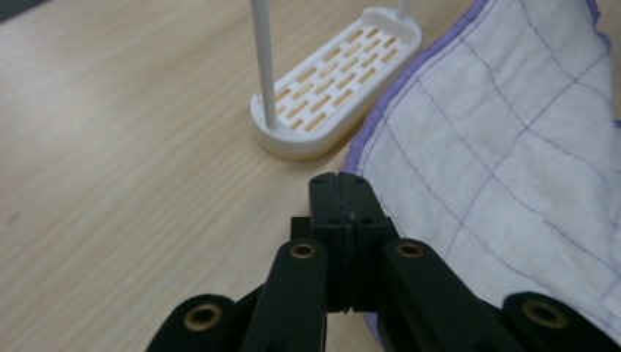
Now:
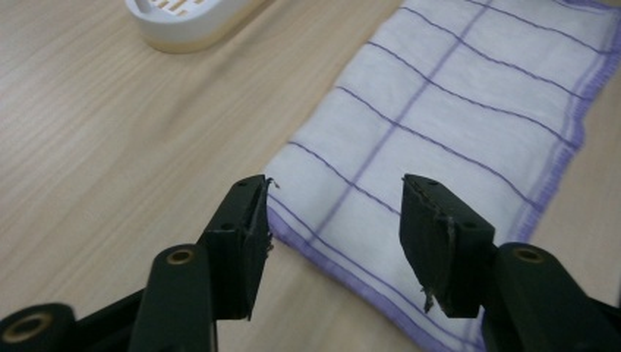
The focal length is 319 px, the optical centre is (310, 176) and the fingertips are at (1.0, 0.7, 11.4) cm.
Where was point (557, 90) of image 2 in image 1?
out of view
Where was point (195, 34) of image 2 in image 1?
[312, 149]
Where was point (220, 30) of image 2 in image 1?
[330, 143]
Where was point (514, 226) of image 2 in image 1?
out of view
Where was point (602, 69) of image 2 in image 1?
out of view
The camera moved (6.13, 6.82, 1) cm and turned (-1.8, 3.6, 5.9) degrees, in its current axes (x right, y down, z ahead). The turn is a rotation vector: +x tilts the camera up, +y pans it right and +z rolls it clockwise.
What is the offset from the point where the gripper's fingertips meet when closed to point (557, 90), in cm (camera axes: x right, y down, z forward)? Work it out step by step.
In image 1: out of view, so can't triangulate
Estimated depth ≈ 21.0 cm
Right of the camera = (x - centre x) * depth / focal length = (557 - 310) * 21.0 / 319 = 16.3 cm
Down from the camera = (y - centre y) * depth / focal length = (90 - 176) * 21.0 / 319 = -5.7 cm
From the fingertips = (right, down, depth) - fingertips = (16.3, -5.7, 21.0) - (1.0, 0.7, 11.4) = (15.3, -6.4, 9.6) cm
Between the fingers? no
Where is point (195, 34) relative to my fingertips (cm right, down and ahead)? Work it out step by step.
In image 1: (312, 149)
Lens distortion: small
With the camera's turn undone = (312, 149) rotated by (1.8, -3.6, -5.9) degrees = (289, 140)
Parallax in y = 140 - 34 = 106 px
Pixels from centre = 140 - 176 = -36 px
Depth = (focal length * move down - pixels from centre * move ahead) / parallax = (319 * 6.82 - (-36) * 1) / 106 = (2175.58 - (-36)) / 106 = 2211.58 / 106 = 20.9 cm
Right of the camera = (x - centre x) * depth / focal length = (195 - 310) * 20.9 / 319 = -7.5 cm
Down from the camera = (y - centre y) * depth / focal length = (34 - 176) * 20.9 / 319 = -9.3 cm
From the fingertips = (right, down, depth) - fingertips = (-7.5, -9.3, 20.9) - (1.0, 0.7, 11.4) = (-8.5, -10.0, 9.5) cm
Between the fingers? no
